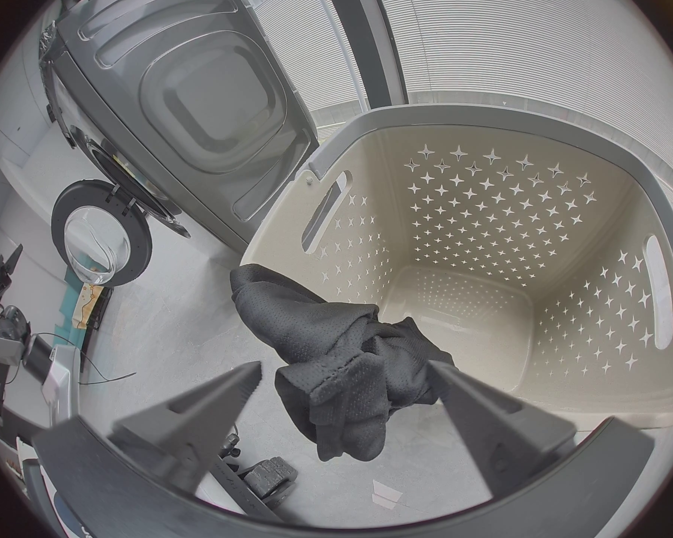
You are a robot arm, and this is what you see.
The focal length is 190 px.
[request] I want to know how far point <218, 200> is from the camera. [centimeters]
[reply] ~31.0 cm.
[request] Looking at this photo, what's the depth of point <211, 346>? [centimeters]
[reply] ~58.0 cm.
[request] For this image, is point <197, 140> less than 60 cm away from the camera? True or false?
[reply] True.
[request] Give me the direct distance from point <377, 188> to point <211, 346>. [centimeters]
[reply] ~70.4 cm.
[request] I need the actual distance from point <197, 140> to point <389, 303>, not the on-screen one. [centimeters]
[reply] ~49.9 cm.
